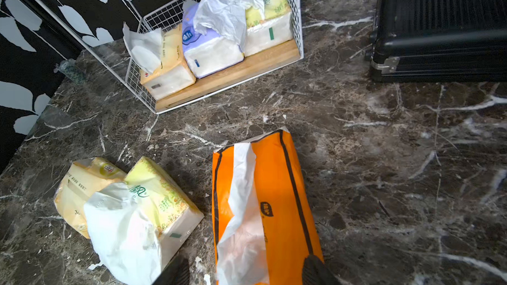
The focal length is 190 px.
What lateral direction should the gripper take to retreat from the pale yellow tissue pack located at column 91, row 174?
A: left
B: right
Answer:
B
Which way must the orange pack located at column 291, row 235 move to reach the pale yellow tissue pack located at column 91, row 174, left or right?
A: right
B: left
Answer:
B
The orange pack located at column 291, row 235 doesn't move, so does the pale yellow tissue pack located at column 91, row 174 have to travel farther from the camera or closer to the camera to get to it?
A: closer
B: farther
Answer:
A
